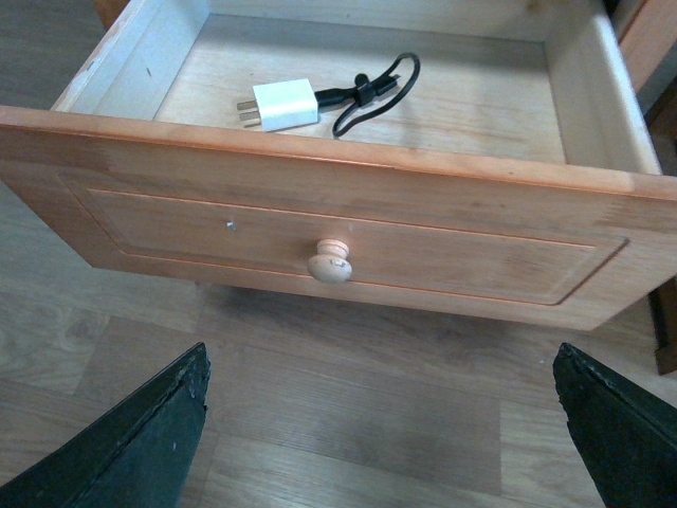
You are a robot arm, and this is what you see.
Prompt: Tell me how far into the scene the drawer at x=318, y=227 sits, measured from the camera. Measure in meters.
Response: 0.223

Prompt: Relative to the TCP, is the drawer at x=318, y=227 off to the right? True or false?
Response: false

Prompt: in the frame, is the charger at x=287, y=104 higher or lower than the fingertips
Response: higher

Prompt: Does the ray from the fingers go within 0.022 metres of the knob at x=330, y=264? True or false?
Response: false

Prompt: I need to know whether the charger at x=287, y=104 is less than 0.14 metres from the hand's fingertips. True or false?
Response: false

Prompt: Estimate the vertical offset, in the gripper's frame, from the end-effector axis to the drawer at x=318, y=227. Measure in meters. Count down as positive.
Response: 0.027

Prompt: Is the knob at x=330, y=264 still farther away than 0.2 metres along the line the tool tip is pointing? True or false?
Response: false

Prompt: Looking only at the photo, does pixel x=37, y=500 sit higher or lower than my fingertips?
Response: lower

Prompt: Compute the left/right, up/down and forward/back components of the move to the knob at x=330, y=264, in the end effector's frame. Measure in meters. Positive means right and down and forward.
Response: [-0.013, 0.045, 0.117]

